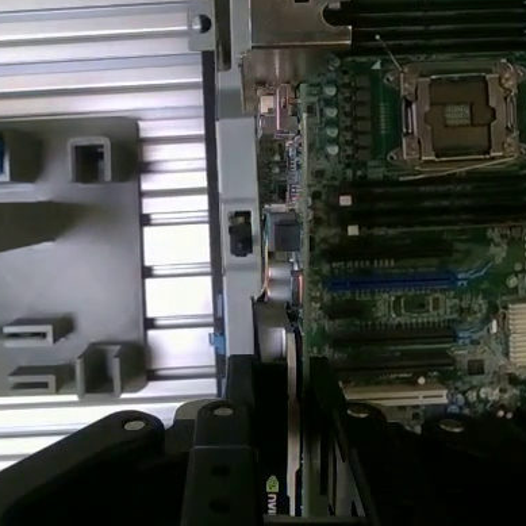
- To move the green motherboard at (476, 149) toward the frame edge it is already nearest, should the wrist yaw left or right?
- left
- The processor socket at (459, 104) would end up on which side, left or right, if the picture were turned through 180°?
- left
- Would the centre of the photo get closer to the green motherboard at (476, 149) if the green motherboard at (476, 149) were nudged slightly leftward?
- yes
